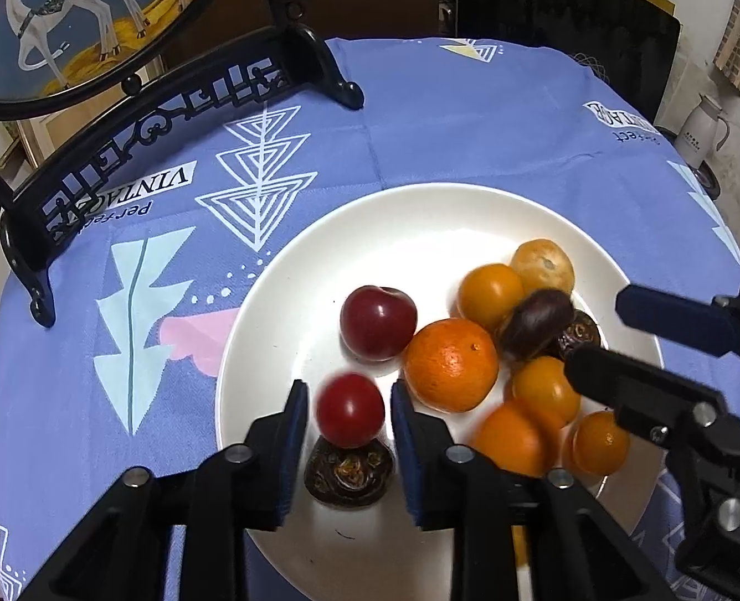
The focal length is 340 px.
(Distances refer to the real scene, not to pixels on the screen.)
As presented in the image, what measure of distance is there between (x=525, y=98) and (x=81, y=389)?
1.713 ft

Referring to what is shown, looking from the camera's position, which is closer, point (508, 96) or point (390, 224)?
point (390, 224)

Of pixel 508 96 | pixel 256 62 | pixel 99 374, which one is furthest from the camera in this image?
pixel 508 96

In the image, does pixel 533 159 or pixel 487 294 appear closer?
pixel 487 294

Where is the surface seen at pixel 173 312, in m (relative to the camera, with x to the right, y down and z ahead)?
(-0.136, 0.008, 0.208)

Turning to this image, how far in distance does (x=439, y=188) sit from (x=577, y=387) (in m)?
0.153

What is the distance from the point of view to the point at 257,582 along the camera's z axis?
0.132 metres

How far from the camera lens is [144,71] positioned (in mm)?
656

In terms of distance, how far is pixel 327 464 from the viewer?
0.140 metres

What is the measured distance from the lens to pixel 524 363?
0.163m

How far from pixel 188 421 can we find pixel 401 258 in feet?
0.544

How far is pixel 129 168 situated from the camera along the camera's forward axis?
294 mm

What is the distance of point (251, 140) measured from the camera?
0.293m

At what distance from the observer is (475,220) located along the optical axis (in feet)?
0.688

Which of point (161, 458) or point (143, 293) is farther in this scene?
point (143, 293)

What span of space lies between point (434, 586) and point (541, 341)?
0.133 meters

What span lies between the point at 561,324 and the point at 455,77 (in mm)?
346

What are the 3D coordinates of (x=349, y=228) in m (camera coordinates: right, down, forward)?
(-0.012, -0.043, 0.199)

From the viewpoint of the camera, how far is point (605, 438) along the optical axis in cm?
13.2

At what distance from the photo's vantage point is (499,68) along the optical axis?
0.357 metres

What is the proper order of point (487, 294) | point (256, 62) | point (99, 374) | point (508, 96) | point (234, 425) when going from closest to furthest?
point (234, 425) → point (487, 294) → point (99, 374) → point (256, 62) → point (508, 96)

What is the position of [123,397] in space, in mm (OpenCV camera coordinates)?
(-168, 67, 181)

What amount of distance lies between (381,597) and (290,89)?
0.445 meters
